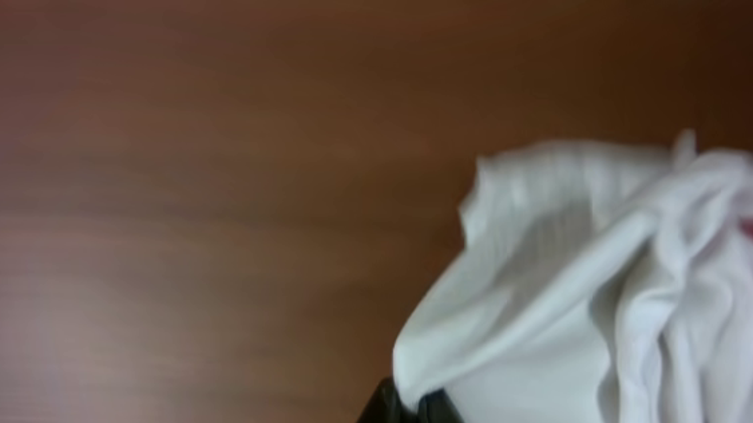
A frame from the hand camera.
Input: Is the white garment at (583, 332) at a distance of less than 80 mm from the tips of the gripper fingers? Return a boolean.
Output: False
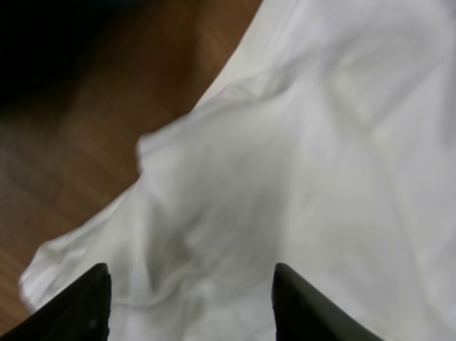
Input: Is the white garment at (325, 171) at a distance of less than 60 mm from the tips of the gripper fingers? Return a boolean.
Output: False
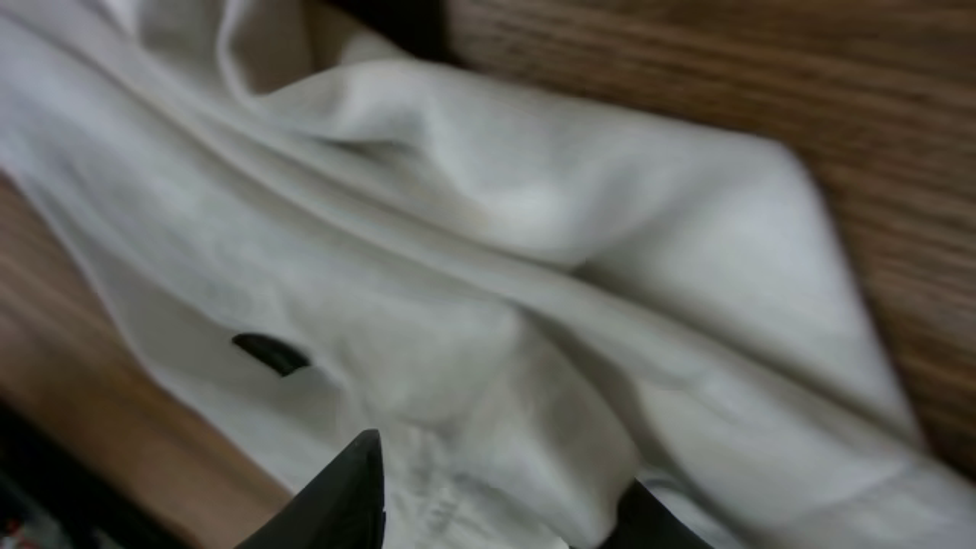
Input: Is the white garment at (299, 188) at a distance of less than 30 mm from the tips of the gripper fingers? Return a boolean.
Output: False
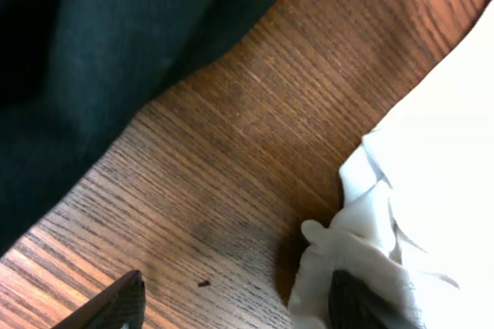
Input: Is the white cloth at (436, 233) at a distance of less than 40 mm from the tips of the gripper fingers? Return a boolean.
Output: False
